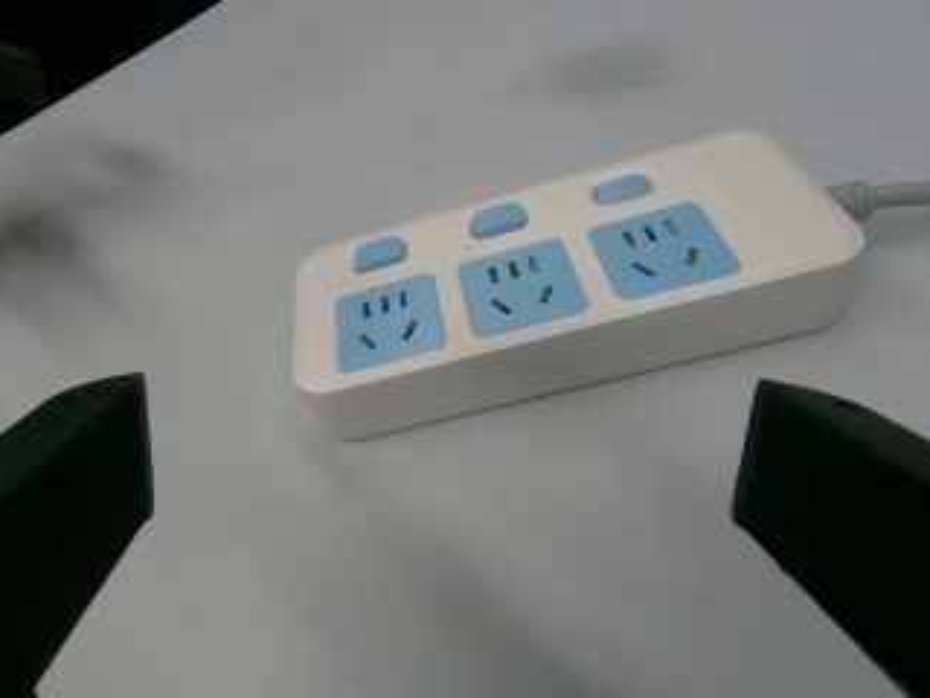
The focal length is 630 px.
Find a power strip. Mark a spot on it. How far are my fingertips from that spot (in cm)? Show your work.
Where the fingertips would meet: at (426, 385), depth: about 11.2 cm
Power strip: at (669, 257), depth: about 18.3 cm
Ahead = object depth - fingertip depth = 18.3 - 11.2 = 7.1 cm
Right of the fingertips: about 7.6 cm
Down from the fingertips: about -3.3 cm
Straight-line distance = sqrt(ahead^2 + right^2 + down^2) = sqrt(7.1^2 + 7.6^2 + (-3.3)^2) = 10.9 cm
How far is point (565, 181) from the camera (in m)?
0.220
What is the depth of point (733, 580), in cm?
15.1
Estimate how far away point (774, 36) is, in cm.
28.2
